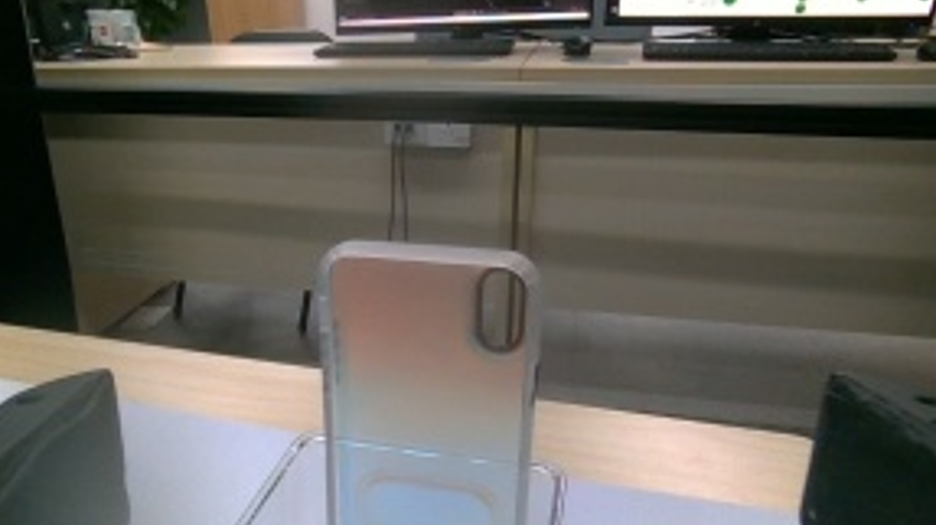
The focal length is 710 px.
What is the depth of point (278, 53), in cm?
161.5
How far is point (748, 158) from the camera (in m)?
1.298
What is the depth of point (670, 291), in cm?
145.6
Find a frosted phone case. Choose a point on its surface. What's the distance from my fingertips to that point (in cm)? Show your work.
Where the fingertips would meet: at (455, 392), depth ≈ 11.2 cm
Frosted phone case: at (428, 308), depth ≈ 23.4 cm
Forward = object depth − fingertip depth = 23.4 − 11.2 = 12.2 cm
Right of the fingertips ≈ 0.1 cm
Down from the fingertips ≈ -2.1 cm
Total distance = √(forward² + right² + down²) = √(12.2² + 0.1² + (-2.1)²) = 12.4 cm
